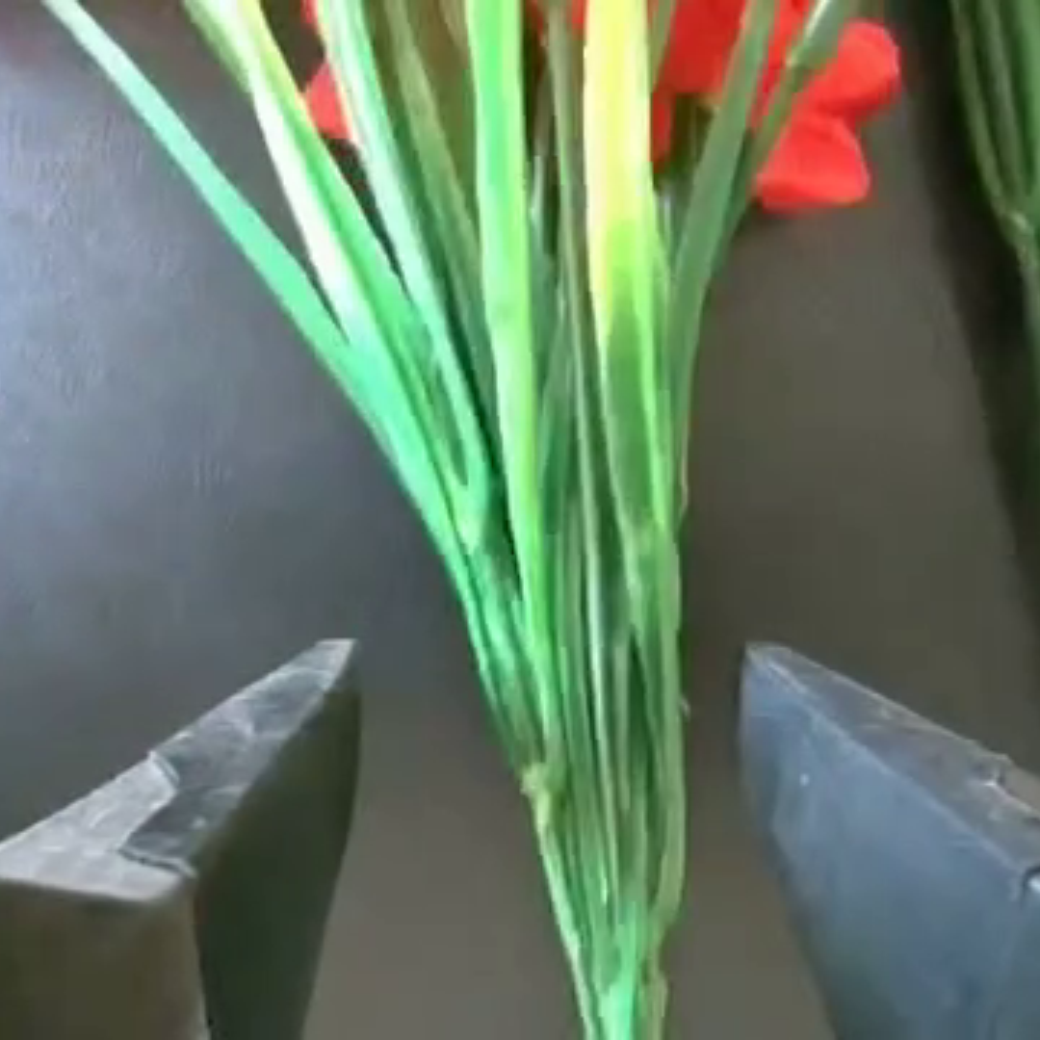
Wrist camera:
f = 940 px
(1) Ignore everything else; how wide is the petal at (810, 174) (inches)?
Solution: roughly 0.4 inches
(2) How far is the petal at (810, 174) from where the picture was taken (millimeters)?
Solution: The depth is 103 millimeters.
